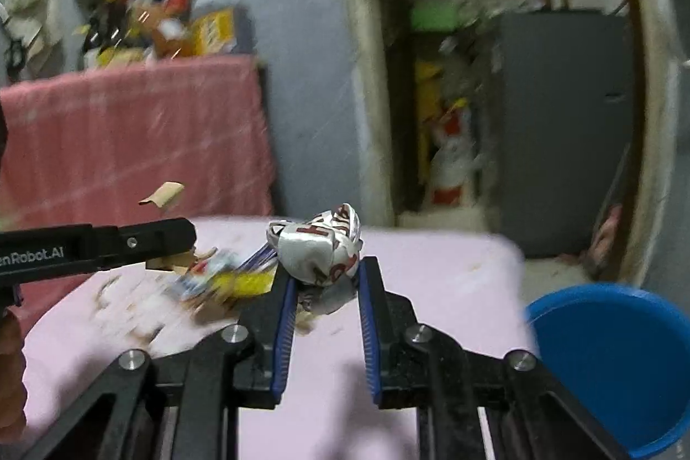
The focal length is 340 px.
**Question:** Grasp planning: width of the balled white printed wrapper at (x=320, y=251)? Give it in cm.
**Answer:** About 2.5 centimetres across.

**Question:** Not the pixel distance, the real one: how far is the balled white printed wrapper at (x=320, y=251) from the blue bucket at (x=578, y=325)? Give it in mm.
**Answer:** Around 438 millimetres, point to point.

